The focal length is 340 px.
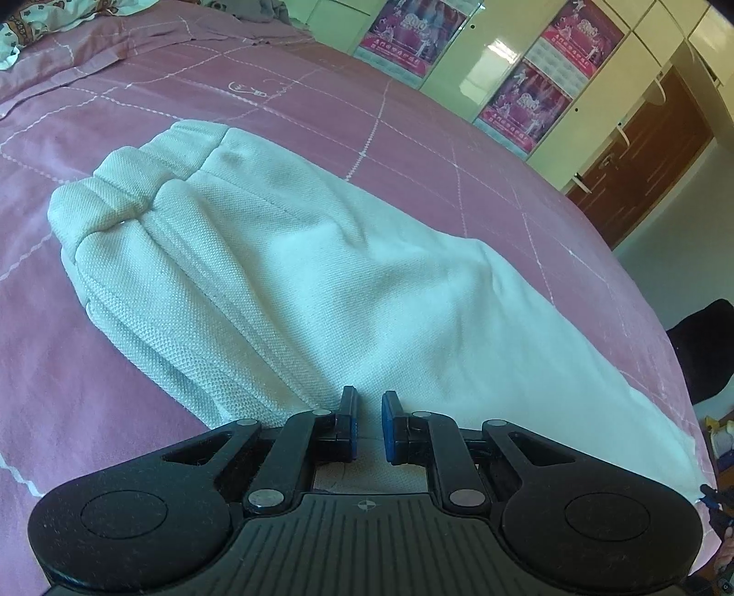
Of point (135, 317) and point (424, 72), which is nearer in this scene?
point (135, 317)

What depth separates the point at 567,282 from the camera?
51.7 cm

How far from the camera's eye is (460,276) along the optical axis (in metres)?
0.274

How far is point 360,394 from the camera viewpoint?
159mm

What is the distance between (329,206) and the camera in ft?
0.776

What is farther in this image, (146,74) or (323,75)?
(323,75)

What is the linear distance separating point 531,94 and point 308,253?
2.037 metres

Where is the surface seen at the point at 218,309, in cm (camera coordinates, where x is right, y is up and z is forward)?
(-5.9, 0.4, 13.0)

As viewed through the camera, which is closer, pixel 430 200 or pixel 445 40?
pixel 430 200

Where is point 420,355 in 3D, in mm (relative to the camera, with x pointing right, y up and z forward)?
(31, -21, 194)

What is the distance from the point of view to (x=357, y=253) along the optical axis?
0.210 meters

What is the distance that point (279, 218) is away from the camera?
201 millimetres

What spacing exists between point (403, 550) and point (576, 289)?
60.1 cm

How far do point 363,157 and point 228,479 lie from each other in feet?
1.327

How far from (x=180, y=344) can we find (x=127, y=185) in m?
0.086

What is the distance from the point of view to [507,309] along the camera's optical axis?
0.303 m

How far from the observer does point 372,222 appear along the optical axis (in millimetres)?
265

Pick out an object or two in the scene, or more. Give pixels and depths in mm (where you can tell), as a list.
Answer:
- pink bedspread (413, 137): 542 mm
- elastic waistband (151, 183): 134 mm
- brown door (652, 151)
- dark chair (706, 348)
- cream wardrobe (458, 78): 1496 mm
- patterned pillow (27, 23)
